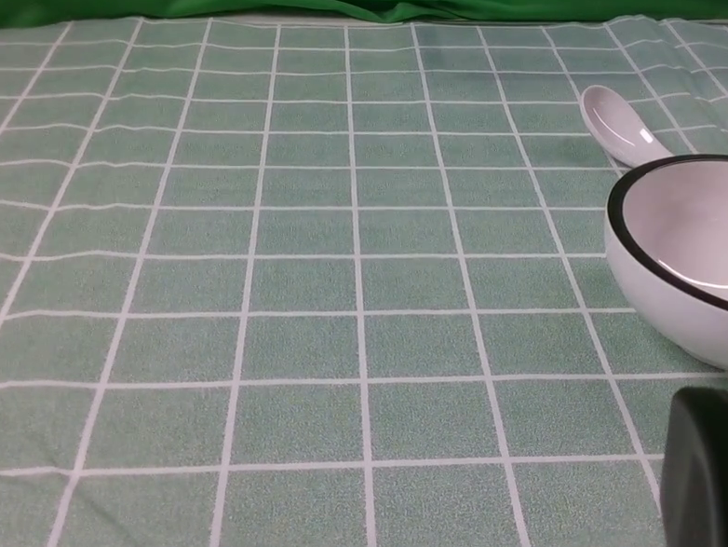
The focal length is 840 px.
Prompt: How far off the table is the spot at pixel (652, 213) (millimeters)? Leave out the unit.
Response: 39

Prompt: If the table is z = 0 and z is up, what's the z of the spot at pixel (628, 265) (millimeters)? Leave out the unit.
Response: 49

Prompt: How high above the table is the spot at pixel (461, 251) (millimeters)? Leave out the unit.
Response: 0

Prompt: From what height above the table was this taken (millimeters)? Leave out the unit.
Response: 235

